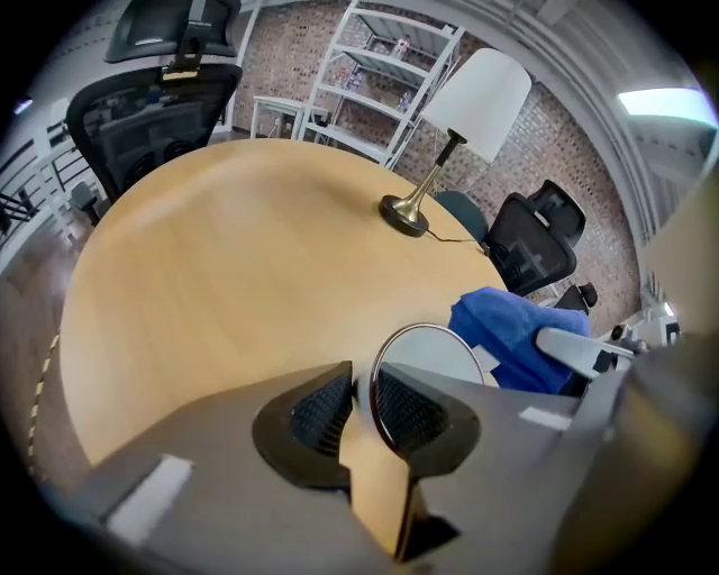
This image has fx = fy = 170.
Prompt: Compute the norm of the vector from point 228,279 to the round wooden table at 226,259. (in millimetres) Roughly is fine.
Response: 27 millimetres

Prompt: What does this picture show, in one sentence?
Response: A gripper holds a round, thin-rimmed object over a light wooden table with a lamp on it and a blue cloth being held by another gripper at the right, in a room with office chairs, a white shelf and a brick-like wall.

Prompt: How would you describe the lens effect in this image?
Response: Strong fisheye distortion with dark corners

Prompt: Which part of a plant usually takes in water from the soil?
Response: The roots usually take in water from the soil.

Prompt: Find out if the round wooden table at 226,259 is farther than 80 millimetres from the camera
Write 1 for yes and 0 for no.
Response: 1

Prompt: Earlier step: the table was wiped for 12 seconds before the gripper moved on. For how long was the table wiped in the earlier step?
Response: The table was wiped for 12 seconds.

